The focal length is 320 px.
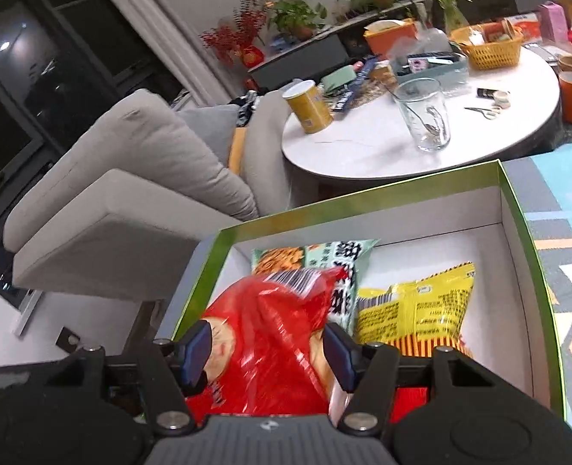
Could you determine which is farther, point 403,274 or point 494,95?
point 494,95

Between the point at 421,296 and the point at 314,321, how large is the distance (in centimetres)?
7.3

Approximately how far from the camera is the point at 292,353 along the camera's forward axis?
0.17 metres

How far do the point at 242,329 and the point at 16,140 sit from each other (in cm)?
139.8

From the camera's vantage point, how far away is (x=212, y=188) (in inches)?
22.05

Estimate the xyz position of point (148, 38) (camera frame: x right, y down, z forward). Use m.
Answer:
(-0.891, -1.315, 1.704)

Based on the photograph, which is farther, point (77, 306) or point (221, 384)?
point (77, 306)

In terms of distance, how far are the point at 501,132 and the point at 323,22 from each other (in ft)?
6.17

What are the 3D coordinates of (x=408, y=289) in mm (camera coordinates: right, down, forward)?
(86, 39, 210)

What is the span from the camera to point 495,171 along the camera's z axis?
8.07 inches

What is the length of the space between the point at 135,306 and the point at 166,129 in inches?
40.95

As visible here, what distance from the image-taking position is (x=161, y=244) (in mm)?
494

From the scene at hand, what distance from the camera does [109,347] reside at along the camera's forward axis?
1.07m

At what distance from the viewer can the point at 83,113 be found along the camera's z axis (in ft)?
4.32

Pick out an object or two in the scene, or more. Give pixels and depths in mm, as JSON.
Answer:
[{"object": "red bag", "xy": [272, 335], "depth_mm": 184}, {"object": "yellow bag", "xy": [418, 310], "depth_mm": 186}]

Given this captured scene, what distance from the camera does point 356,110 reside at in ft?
2.46

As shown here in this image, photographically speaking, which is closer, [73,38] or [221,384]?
[221,384]

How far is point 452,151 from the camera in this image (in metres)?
0.48
